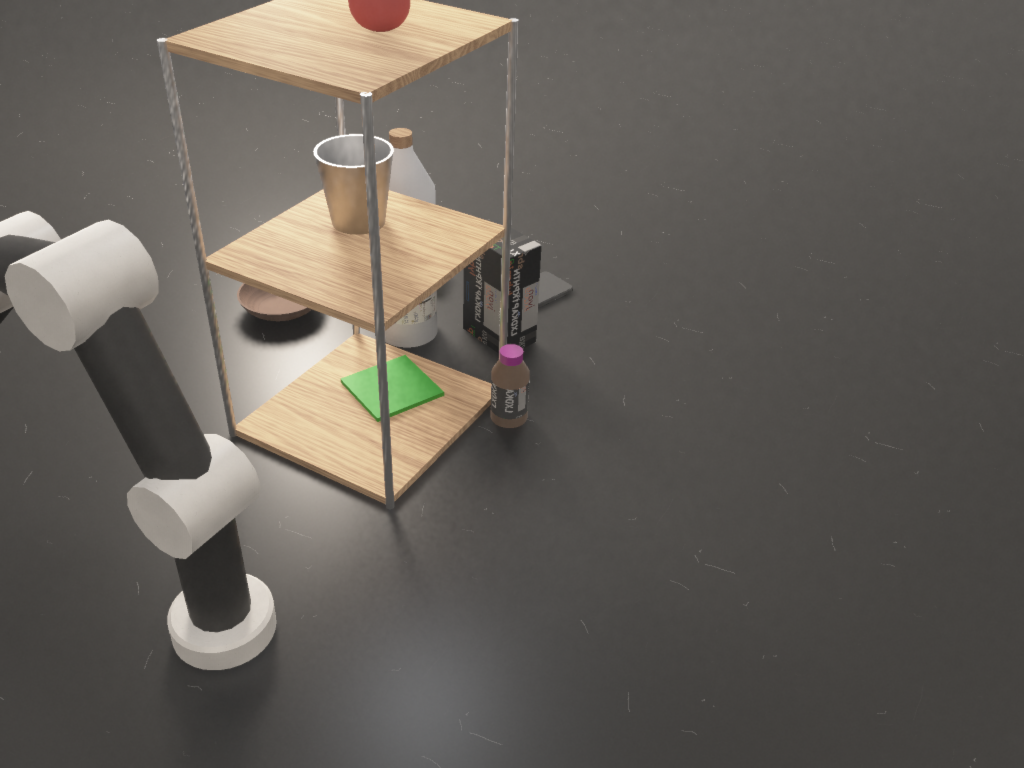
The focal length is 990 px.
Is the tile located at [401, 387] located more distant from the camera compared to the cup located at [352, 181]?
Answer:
Yes
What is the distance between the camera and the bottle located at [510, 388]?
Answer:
126 cm
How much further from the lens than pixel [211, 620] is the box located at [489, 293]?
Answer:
42 cm
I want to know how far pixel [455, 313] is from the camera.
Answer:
151 cm
